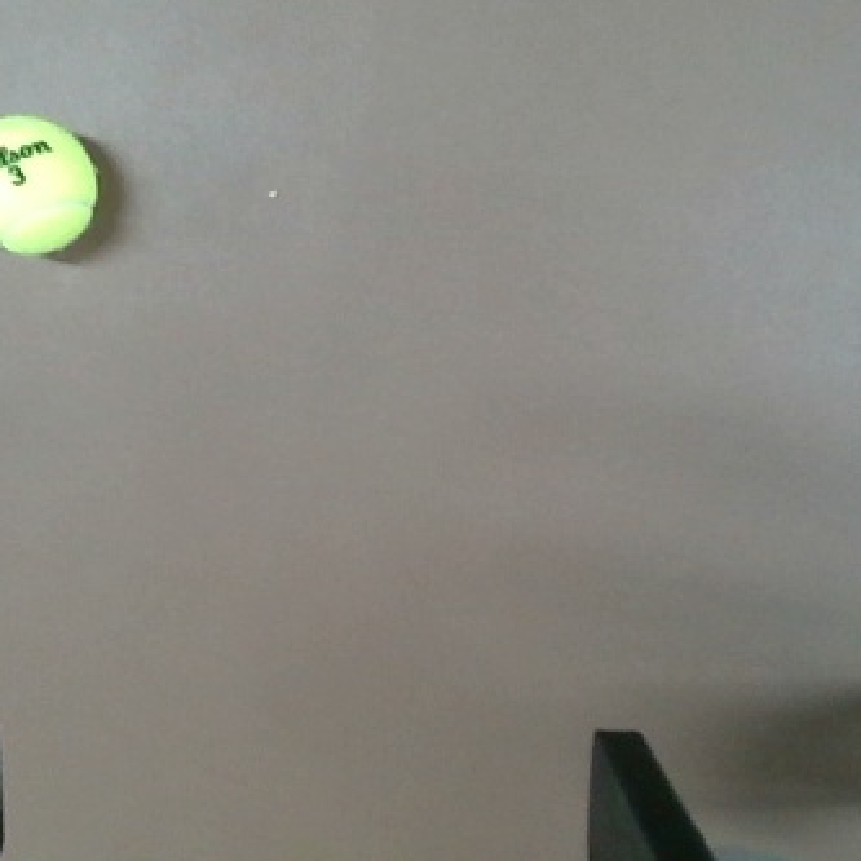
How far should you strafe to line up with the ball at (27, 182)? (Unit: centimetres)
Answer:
Left by 15.1 cm
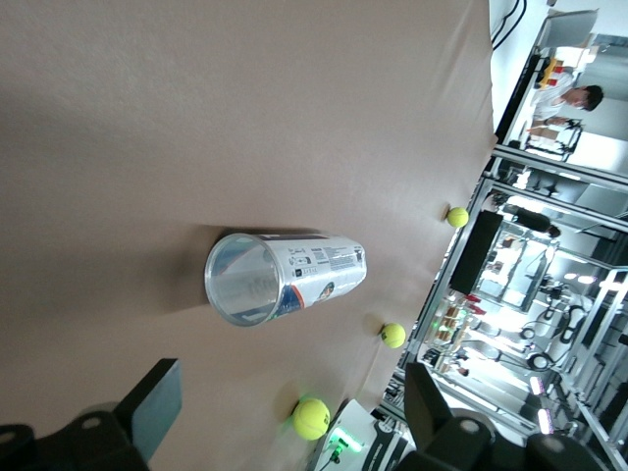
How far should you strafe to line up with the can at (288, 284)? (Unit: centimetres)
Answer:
Left by 1.4 cm
